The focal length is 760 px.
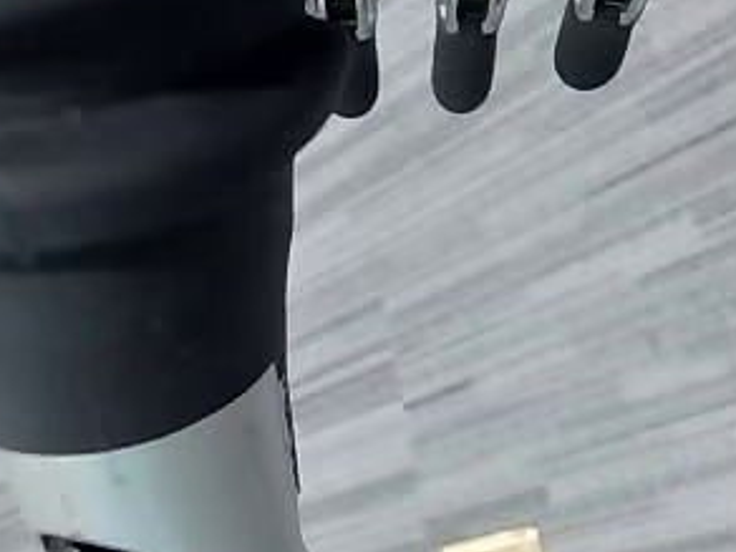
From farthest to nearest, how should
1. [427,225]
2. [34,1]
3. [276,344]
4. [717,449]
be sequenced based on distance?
[427,225] > [717,449] > [276,344] > [34,1]

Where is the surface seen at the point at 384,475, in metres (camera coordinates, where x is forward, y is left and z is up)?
(0.856, -0.018, -0.224)

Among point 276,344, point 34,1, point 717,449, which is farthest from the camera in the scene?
point 717,449

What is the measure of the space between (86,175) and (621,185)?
0.76 m

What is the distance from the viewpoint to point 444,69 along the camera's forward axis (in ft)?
0.63

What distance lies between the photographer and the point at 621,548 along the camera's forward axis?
25.95 inches

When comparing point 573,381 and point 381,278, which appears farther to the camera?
point 381,278

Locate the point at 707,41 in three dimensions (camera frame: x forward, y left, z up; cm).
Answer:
(72.7, -32.4, 22.5)

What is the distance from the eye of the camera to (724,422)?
0.63 metres

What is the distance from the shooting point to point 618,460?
680mm

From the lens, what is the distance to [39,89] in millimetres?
47

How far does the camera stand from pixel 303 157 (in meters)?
1.13

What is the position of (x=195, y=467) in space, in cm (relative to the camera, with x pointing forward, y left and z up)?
(5.9, 1.3, -1.5)

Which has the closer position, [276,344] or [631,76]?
[276,344]

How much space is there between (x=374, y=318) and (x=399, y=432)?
0.15 meters

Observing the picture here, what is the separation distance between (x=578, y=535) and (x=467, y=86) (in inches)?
23.24

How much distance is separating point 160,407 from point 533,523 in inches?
28.37

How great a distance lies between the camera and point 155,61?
0.05 metres

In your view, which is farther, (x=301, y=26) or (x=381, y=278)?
(x=381, y=278)

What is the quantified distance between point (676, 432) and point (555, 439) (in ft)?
0.38

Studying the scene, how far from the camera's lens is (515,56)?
35.00 inches

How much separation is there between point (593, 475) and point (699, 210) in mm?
260

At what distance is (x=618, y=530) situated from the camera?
664mm
